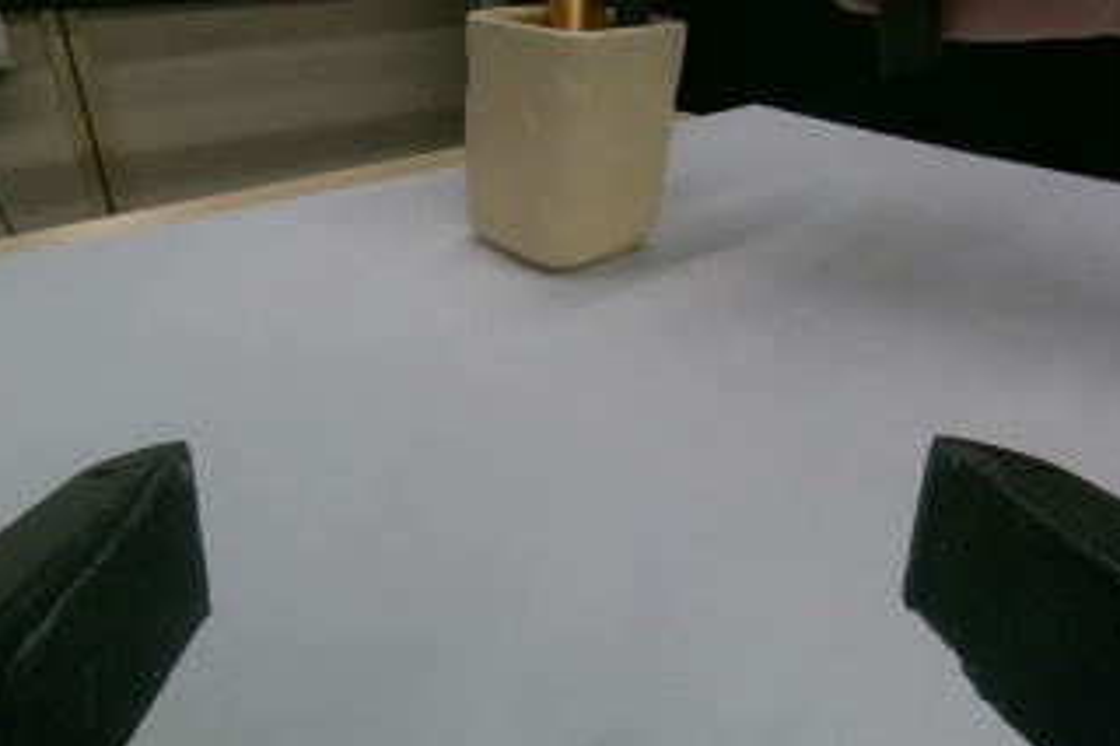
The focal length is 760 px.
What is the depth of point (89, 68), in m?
1.293
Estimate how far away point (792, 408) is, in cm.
28.2
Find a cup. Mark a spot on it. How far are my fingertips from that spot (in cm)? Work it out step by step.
Where the fingertips would meet: pixel (545, 471), depth: about 11.4 cm
Cup: pixel (568, 103), depth: about 32.4 cm
Forward = object depth - fingertip depth = 32.4 - 11.4 = 21.0 cm
Right of the fingertips: about 2.8 cm
Down from the fingertips: about -14.3 cm
Total distance = sqrt(forward^2 + right^2 + down^2) = sqrt(21.0^2 + 2.8^2 + (-14.3)^2) = 25.6 cm
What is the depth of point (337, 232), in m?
0.415
